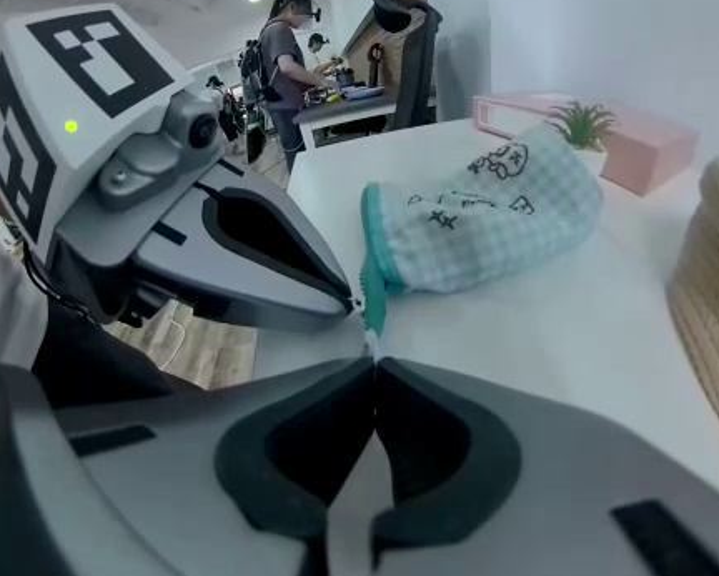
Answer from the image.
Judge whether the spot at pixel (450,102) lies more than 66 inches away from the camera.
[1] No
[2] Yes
[1]
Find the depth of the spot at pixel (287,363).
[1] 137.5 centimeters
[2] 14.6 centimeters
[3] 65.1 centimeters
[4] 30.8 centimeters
[2]
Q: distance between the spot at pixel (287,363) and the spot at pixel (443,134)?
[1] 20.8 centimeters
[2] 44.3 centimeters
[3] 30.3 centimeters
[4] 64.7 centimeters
[2]
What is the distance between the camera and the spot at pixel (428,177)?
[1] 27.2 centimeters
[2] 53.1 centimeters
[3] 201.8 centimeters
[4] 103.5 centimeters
[1]
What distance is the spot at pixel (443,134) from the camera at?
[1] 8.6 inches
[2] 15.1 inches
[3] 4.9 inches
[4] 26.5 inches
[2]
